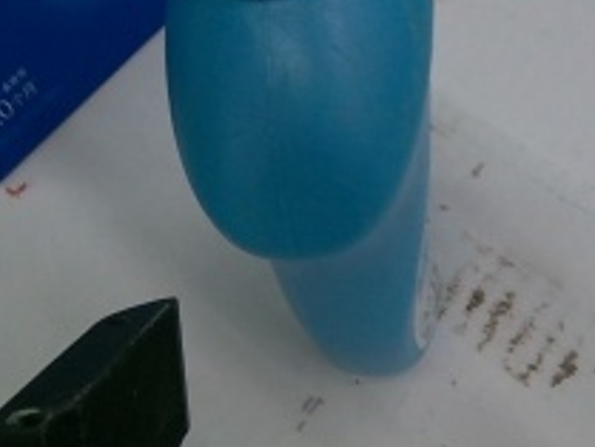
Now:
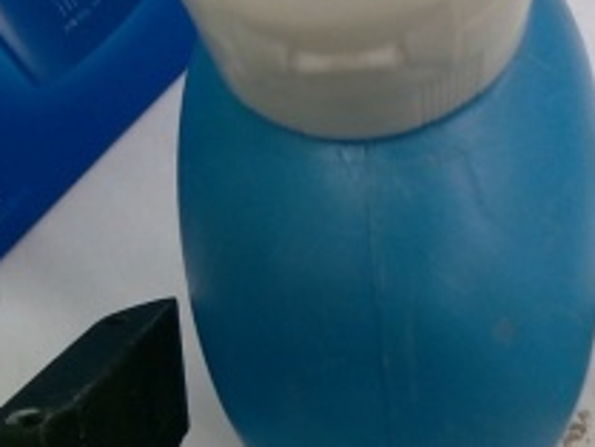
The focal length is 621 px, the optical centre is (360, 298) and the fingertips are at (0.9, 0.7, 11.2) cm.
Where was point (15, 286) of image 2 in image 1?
[50, 168]
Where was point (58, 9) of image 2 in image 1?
out of view
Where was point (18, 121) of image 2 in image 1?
[56, 23]
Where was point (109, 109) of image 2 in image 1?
[132, 21]
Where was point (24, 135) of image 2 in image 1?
[61, 36]
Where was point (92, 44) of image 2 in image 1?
out of view
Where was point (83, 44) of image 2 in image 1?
out of view
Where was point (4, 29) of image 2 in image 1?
out of view
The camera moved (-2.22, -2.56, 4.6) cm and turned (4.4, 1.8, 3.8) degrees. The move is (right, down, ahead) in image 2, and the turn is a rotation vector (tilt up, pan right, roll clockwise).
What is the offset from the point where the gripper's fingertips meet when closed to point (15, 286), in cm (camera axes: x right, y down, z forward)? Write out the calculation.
In image 1: (50, 168)
Lens distortion: small
Corrected for the turn = (50, 168) rotated by (-4.4, -1.8, -3.8) degrees = (23, 237)
Parallax in y = 237 − 286 = -49 px
Pixels from centre = 237 − 298 = -61 px
Depth = (focal length × move down − pixels from centre × move ahead) / parallax = (621 × (-2.56) − (-61) × 4.6) / (-49) = (-1589.76 − (-280.6)) / (-49) = -1309.16 / (-49) = 26.7 cm
Right of the camera = (x − centre x) × depth / focal length = (15 − 360) × 26.7 / 621 = -14.8 cm
Down from the camera = (y − centre y) × depth / focal length = (286 − 298) × 26.7 / 621 = -0.5 cm
Offset = (right, down, depth) − fingertips = (-14.8, -0.5, 26.7) − (0.9, 0.7, 11.2) = (-15.7, -1.2, 15.5) cm
Is that point where the fingertips would close? no
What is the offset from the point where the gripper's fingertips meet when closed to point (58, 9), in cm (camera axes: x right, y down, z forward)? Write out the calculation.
In image 1: out of view, so can't triangulate
Estimated depth ≈ 22.2 cm
Right of the camera = (x − centre x) × depth / focal length = (58 − 360) × 22.2 / 621 = -10.8 cm
Down from the camera = (y − centre y) × depth / focal length = (9 − 298) × 22.2 / 621 = -10.3 cm
Offset = (right, down, depth) − fingertips = (-10.8, -10.3, 22.2) − (0.9, 0.7, 11.2) = (-11.7, -11.0, 11.0) cm
Is that point where the fingertips would close? no
